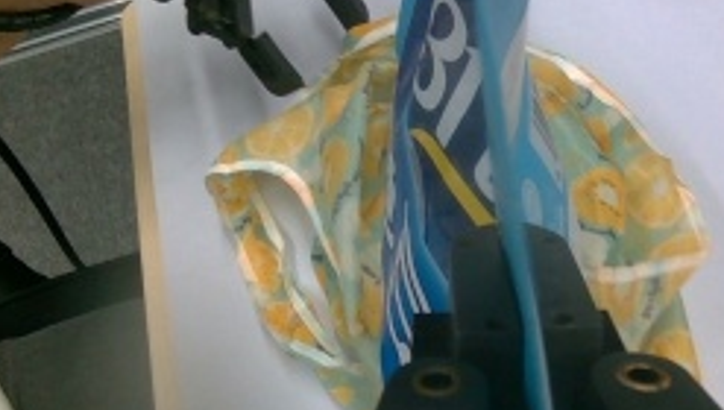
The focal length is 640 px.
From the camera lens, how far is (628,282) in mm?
318

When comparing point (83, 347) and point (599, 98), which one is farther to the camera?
point (83, 347)

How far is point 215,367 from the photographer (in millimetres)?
437

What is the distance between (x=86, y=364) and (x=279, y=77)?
30.7 centimetres

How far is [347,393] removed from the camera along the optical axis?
1.324ft

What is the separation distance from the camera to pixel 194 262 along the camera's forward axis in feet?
1.547

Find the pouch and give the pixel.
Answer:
(458,51)

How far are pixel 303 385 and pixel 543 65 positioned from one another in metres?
0.253

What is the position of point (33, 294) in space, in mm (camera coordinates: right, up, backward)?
(-331, -93, -694)

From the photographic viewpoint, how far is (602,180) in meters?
0.360

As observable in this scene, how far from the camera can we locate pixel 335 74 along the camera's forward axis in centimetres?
42.1

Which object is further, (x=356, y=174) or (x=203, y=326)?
(x=203, y=326)

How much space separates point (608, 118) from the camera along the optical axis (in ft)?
1.188

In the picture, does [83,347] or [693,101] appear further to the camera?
[83,347]

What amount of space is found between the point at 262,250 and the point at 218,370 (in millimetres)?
85

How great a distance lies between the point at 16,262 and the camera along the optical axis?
2.406 feet

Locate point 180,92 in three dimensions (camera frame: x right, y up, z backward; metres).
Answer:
(-0.142, 0.089, -0.535)
